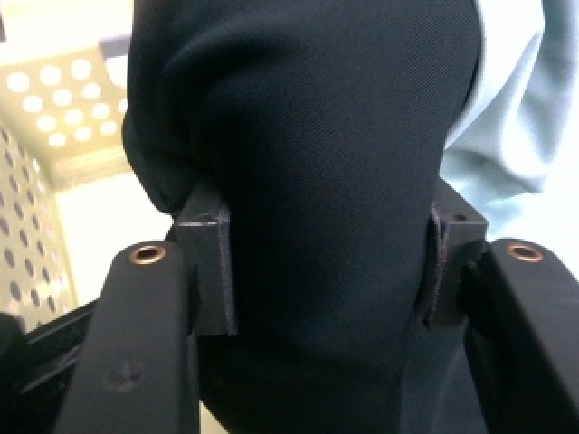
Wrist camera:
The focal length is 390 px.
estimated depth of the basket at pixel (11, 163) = 8.0 inches
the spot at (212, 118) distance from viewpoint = 3.3 inches
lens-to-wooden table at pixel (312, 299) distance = No wooden table visible
